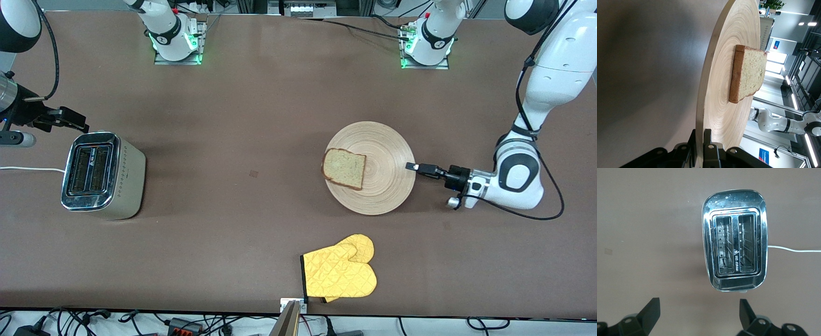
Prompt: Say the depth of the surface at (682, 96).
Response: 13.0 inches

Prompt: The plate at pixel (716, 105) is how far from the camera?
Response: 9.0 inches

Prompt: If you measured from the camera, would the surface at (612, 95) or the bread at pixel (747, 73) be closer?
Response: The surface at (612, 95)

Prompt: What is the distance between the camera and the surface at (722, 116)?
Response: 10.3 inches

